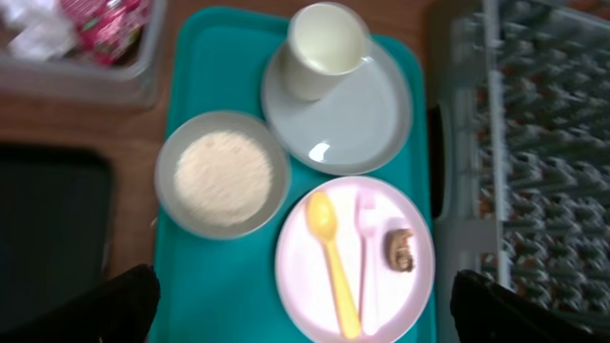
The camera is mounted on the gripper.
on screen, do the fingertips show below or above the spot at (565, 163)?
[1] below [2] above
1
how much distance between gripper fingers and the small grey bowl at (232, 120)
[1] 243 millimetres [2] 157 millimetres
1
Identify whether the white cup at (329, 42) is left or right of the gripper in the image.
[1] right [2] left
1
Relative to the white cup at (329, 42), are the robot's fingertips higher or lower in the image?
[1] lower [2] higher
1
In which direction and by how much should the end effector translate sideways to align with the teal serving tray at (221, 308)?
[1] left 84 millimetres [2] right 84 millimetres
1
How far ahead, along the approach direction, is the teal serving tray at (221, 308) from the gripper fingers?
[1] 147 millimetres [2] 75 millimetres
1
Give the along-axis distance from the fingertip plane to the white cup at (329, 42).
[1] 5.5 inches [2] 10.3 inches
2
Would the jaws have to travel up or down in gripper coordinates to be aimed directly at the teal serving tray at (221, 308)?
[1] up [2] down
2
